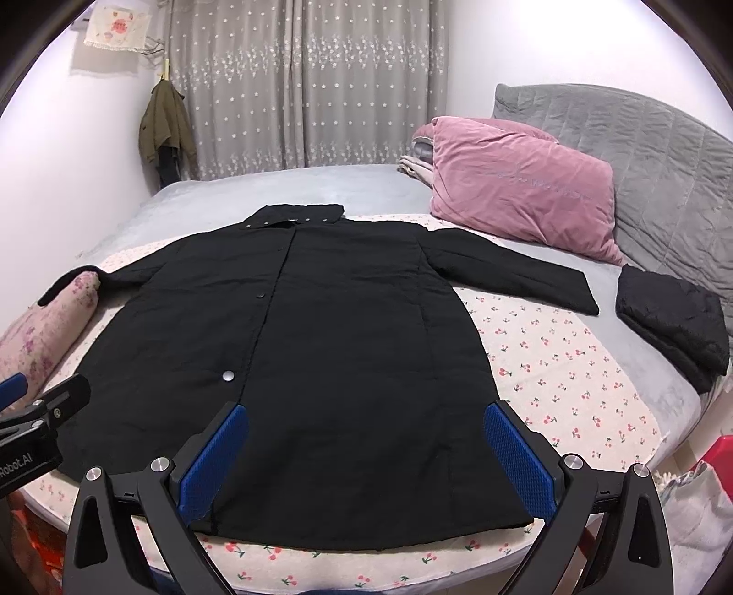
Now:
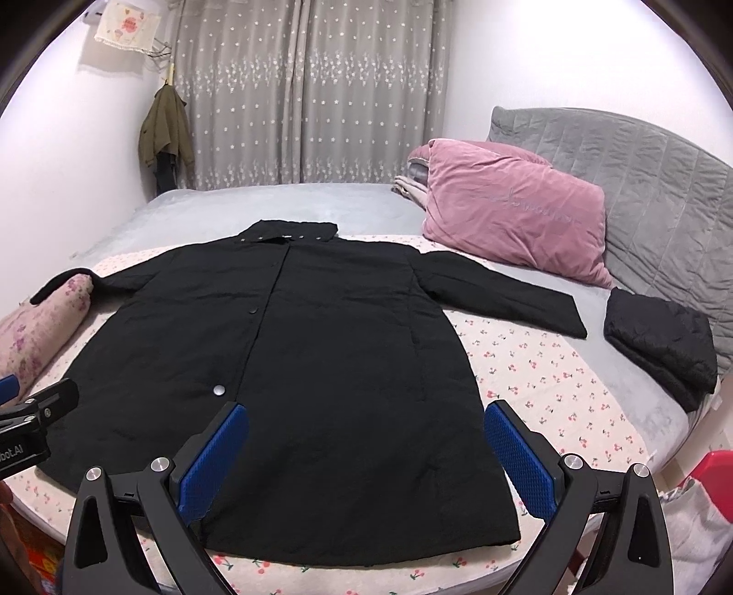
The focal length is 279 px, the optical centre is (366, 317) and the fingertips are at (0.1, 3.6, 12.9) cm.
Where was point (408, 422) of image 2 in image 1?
[419, 401]
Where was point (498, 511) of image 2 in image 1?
[510, 493]
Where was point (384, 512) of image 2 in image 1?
[394, 494]
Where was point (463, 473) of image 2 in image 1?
[475, 453]
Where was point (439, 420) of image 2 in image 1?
[450, 399]
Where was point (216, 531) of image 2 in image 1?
[225, 520]
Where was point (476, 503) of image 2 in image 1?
[488, 484]
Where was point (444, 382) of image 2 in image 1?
[455, 360]
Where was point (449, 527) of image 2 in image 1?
[461, 509]
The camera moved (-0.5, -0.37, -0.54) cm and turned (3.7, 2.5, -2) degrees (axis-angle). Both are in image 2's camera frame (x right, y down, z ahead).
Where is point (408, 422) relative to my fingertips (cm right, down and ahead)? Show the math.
Same point in image 1: (419, 401)
Lens distortion: small
Corrected for the turn = (419, 401) rotated by (-3.7, -2.5, 2) degrees = (404, 422)
Shift in x = 404 − 408 = -4 px, too small to triangulate
Depth ≈ 28.3 cm
Right of the camera ≈ 4.5 cm
Down from the camera ≈ 11.3 cm
From the fingertips = (right, down, depth) − fingertips = (4.5, 11.3, 28.3) − (0.1, 3.6, 12.9) = (4.4, 7.7, 15.4) cm
Is that point where the fingertips would close? no
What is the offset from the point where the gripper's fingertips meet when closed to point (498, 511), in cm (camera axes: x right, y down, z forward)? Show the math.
Same point in image 1: (510, 493)
Lens distortion: too large to triangulate
Depth ≈ 19.2 cm
Right of the camera ≈ 12.3 cm
Down from the camera ≈ 18.1 cm
From the fingertips = (right, down, depth) − fingertips = (12.3, 18.1, 19.2) − (0.1, 3.6, 12.9) = (12.2, 14.5, 6.3) cm
Is that point where the fingertips would close? no
